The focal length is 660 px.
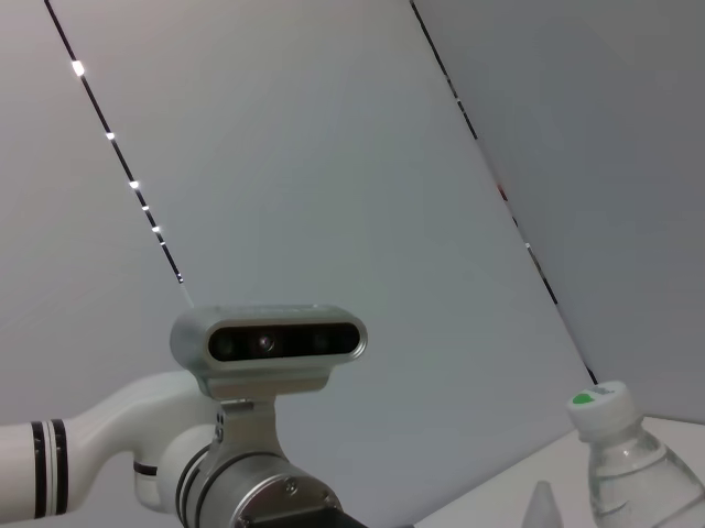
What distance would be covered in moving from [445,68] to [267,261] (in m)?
0.33

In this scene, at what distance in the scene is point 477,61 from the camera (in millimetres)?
765

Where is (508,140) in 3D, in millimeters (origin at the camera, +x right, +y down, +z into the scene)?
(172, -146, 777)

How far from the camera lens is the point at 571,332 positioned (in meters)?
0.84

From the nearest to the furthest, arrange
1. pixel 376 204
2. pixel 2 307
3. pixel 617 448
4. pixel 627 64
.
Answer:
pixel 617 448 → pixel 627 64 → pixel 2 307 → pixel 376 204

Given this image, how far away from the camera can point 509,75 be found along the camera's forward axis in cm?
72.1

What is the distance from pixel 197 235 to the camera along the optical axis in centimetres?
75.2

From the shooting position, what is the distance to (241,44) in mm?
776

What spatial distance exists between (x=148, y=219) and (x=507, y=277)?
16.99 inches

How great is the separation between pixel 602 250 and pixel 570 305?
12.5 cm

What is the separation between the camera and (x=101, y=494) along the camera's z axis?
706 millimetres

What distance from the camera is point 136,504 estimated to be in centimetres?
71.5

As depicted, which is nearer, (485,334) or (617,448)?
(617,448)

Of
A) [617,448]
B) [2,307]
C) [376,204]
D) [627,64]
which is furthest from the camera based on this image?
[376,204]

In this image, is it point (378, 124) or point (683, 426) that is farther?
point (378, 124)

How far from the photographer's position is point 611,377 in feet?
2.64

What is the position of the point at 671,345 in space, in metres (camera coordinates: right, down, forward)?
(0.313, 0.081, 0.677)

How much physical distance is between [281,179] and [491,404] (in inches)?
14.62

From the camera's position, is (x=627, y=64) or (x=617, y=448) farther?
(x=627, y=64)

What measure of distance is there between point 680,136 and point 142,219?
0.54 m

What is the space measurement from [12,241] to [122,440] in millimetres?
415

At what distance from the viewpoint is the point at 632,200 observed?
633 mm

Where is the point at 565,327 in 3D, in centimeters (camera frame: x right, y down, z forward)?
(25.7, 7.7, 83.8)
